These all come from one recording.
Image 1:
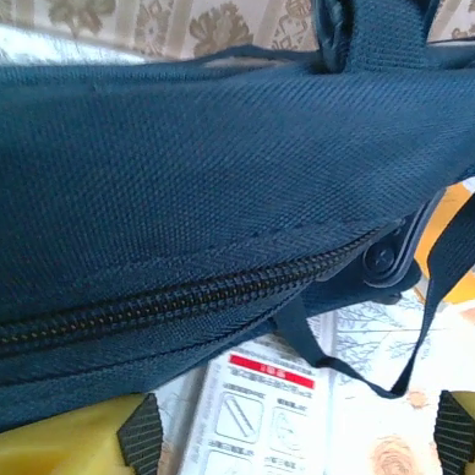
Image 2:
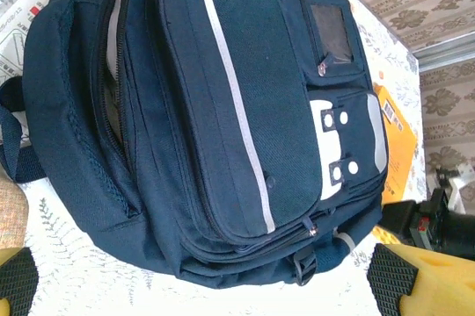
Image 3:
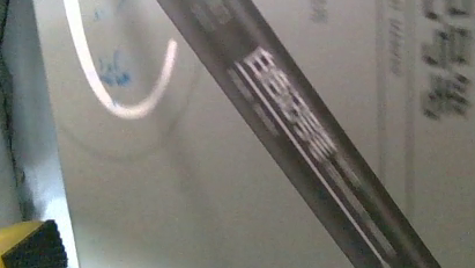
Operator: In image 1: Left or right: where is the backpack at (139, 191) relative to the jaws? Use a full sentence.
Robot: With respect to the fingers, the backpack at (139, 191) is located on the left.
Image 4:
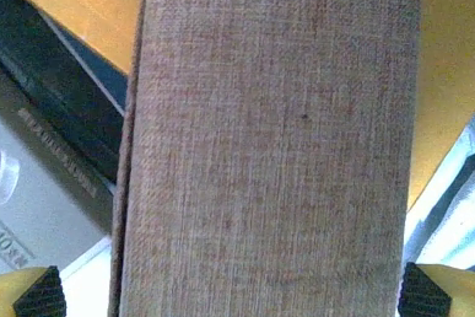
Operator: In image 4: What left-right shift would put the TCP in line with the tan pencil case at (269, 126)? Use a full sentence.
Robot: The lateral shift required before the jaws line up with the tan pencil case at (269, 126) is 0.2in to the right.
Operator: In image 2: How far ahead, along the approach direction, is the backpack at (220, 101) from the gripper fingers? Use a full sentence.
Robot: The approach-axis offset between the TCP and the backpack at (220, 101) is 7.4in.
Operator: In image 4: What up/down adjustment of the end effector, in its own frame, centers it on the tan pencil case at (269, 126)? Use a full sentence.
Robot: To bring the jaws onto the tan pencil case at (269, 126) vertically in the wrist view, the gripper should travel 1.3in up.
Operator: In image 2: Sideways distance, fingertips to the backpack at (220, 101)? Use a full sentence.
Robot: The horizontal offset in the image from the tool tip to the backpack at (220, 101) is 0.6in to the right.
